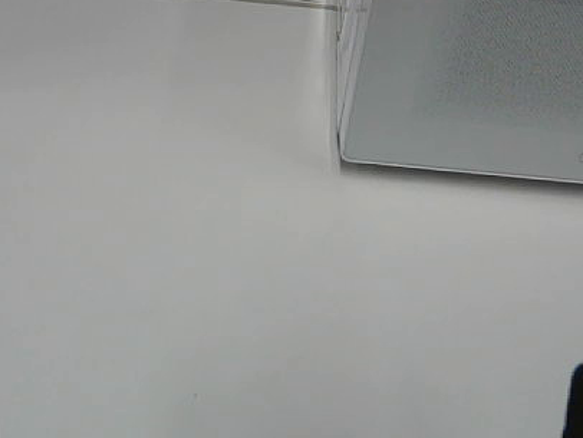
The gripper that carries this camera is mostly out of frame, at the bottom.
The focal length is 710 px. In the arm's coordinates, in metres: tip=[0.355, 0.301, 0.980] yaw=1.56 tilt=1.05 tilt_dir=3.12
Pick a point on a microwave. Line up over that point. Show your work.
Microwave: pixel (546, 52)
Going straight down, the gripper lands: below the image
Gap right in the image ~ 0.163 m
Gap up in the image ~ 0.302 m
Image right, in the arm's axes = (cos(yaw), sin(yaw)) = (cos(1.56), sin(1.56)) = (0.011, 1.000)
Image up, in the arm's axes = (-sin(yaw), cos(yaw)) = (-1.000, 0.011)
Move = gap right * image right + gap up * image up = 0.163 * (0.011, 1.000) + 0.302 * (-1.000, 0.011) = (-0.300, 0.166) m
Target = tip + move = (0.355, 0.301) + (-0.300, 0.166) = (0.055, 0.467) m
Distance to move = sqrt((-0.300)**2 + 0.166**2) = 0.343 m
Lined up before moving (within 0.02 m)? 0.343 >= 0.02, so no
